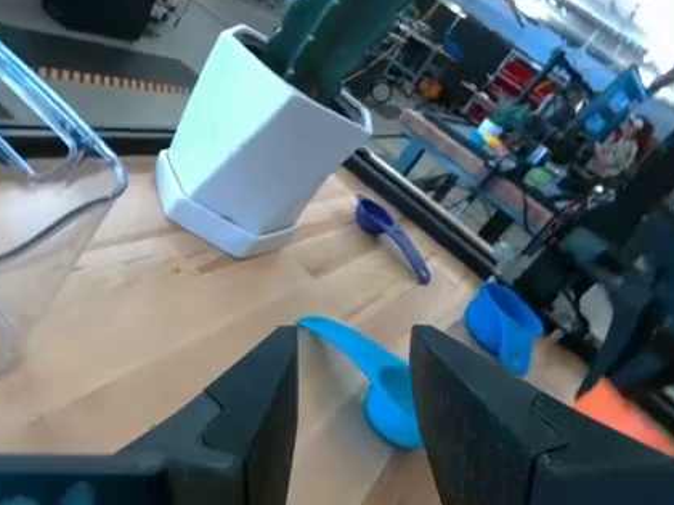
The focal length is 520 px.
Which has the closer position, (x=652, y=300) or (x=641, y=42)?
(x=652, y=300)

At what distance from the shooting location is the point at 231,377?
7.8cm

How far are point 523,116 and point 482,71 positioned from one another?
2730 mm

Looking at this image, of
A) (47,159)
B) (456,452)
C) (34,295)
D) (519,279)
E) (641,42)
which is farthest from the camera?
(641,42)

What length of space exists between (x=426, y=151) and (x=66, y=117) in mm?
1814

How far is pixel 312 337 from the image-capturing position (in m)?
0.387

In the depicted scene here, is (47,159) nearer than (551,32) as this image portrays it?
Yes

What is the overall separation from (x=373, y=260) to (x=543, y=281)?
0.274m

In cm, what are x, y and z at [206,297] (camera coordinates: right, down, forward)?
(-9.0, 3.1, 35.3)

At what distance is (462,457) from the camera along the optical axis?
7.9cm

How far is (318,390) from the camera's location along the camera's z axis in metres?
0.342

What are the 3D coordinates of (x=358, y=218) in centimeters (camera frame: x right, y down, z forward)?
(2.5, -4.0, 62.4)

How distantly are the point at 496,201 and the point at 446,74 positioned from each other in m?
3.273

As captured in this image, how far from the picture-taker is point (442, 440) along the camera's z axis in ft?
0.286

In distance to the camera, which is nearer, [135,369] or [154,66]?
[135,369]

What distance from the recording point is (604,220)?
0.650m

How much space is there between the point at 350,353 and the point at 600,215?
0.447 m

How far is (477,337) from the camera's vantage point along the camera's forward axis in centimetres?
55.0

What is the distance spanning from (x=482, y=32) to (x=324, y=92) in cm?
471.0

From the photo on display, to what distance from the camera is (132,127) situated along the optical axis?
1.485 feet

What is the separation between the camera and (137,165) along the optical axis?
0.439 meters

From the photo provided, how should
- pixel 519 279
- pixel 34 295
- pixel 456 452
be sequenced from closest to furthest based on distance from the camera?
pixel 456 452 → pixel 34 295 → pixel 519 279

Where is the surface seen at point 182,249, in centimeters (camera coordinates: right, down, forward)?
(-11.5, -0.2, 38.1)
